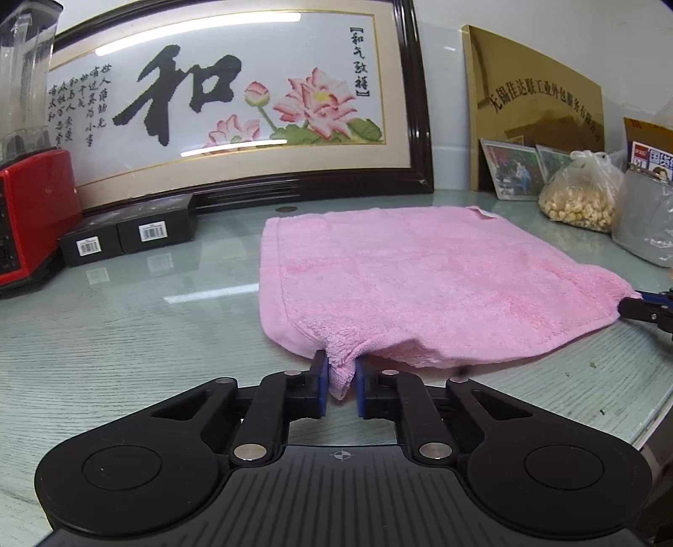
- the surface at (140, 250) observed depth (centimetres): 34.6
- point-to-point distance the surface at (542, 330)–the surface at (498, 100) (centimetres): 61.8
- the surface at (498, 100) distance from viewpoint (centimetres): 55.4
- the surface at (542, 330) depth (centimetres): 18.2
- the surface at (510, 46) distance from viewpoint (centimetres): 50.9
